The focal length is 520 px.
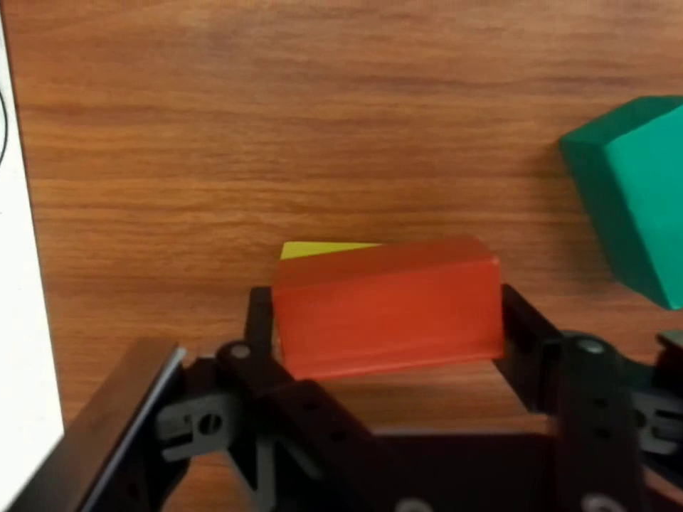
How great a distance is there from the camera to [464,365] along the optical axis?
208 millimetres

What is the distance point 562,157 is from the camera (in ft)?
0.615

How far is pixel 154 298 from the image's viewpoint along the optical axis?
199 millimetres

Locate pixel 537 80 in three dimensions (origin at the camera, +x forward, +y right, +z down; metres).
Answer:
(0.181, 0.065, -0.059)

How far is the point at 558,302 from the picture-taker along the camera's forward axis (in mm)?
202

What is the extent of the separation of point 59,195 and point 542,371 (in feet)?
0.564

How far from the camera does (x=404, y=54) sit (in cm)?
17.7

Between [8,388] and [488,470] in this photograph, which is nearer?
[488,470]

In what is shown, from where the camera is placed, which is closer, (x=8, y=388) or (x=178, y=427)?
(x=178, y=427)

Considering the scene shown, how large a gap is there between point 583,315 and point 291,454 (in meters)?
0.153

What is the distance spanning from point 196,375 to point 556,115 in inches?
5.74

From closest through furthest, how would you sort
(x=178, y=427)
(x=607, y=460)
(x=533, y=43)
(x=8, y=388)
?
(x=607, y=460), (x=178, y=427), (x=533, y=43), (x=8, y=388)

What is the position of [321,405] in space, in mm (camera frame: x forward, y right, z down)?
(93, -4, 27)

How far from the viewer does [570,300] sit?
20.2cm

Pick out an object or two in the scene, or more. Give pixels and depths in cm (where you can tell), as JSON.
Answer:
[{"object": "red-orange block", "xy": [388, 312], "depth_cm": 14.1}, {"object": "yellow block", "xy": [324, 248]}]

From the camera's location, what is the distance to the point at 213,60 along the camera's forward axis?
0.176 metres

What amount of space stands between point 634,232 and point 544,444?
9.9 centimetres

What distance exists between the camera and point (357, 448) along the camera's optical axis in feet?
0.268
